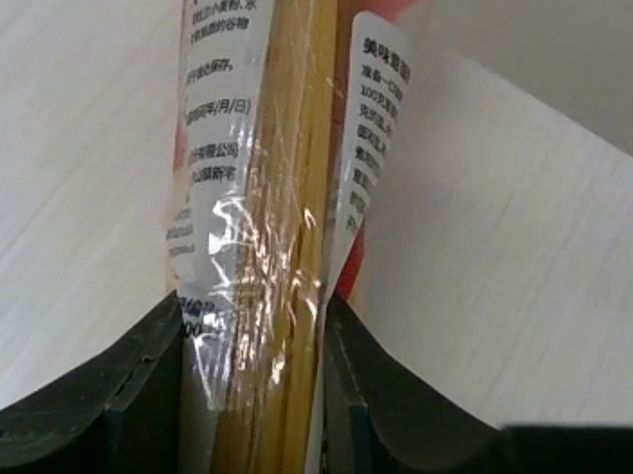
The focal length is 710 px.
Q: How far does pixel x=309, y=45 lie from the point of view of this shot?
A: 13.6cm
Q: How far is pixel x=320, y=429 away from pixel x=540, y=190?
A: 13.9cm
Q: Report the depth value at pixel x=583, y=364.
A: 21.4cm
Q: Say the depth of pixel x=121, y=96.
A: 21.0cm
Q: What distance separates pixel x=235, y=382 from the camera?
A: 11.9cm
